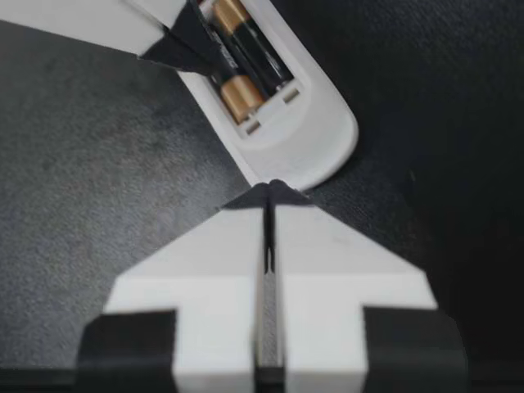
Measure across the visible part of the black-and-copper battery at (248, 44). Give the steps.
Actual span ≈ 1.1 cm
Edges: (241, 50), (262, 34)
Span in the image = √((262 − 241)² + (50 − 34)²) = 26 px
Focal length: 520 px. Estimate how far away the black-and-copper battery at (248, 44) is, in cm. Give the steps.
Distance from the camera = focal length × actual span / span in the image = 520 × 1.1 / 26 = 22.0 cm
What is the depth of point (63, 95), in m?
0.282
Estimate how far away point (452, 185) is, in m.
0.201
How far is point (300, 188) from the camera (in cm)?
21.6
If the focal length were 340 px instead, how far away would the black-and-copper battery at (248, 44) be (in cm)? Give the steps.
Distance from the camera = focal length × actual span / span in the image = 340 × 1.1 / 26 = 14.4 cm
